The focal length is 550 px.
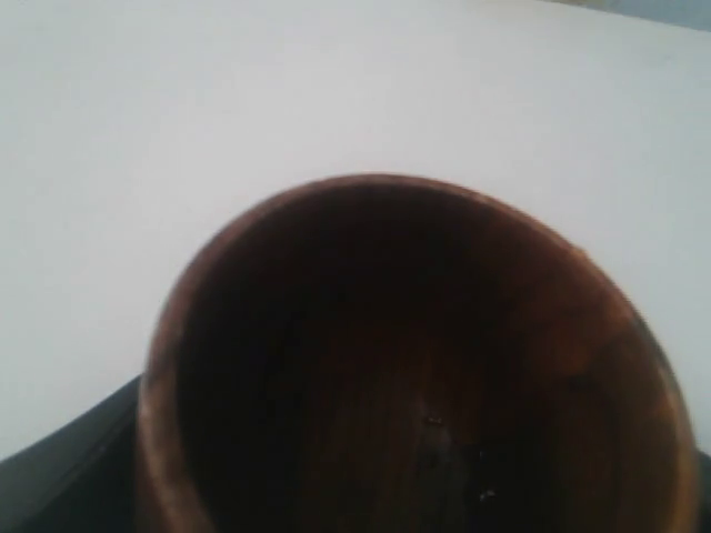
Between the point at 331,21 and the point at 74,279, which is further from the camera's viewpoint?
the point at 331,21

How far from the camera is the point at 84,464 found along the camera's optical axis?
0.218 feet

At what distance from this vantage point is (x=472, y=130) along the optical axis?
0.874 feet

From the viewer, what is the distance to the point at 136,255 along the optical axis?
0.177 m

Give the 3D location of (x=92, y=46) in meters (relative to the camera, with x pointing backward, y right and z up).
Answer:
(-0.257, -0.122, 0.091)

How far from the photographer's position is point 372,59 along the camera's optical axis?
297 millimetres

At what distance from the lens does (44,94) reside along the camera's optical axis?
226 mm

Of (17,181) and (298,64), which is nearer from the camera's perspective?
(17,181)

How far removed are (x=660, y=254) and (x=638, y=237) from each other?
11 mm

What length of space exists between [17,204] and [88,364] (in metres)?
0.069

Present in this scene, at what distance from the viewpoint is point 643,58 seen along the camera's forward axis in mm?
363

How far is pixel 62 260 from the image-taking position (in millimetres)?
171

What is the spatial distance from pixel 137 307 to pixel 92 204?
0.157 ft

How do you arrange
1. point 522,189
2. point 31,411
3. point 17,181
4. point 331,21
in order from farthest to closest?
point 331,21
point 522,189
point 17,181
point 31,411

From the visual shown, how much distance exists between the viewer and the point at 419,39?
325 mm

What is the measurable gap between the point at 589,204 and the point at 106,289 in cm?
19.6

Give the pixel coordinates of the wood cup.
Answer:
(411,368)

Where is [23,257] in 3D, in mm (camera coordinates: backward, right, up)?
(-169, -101, -5)
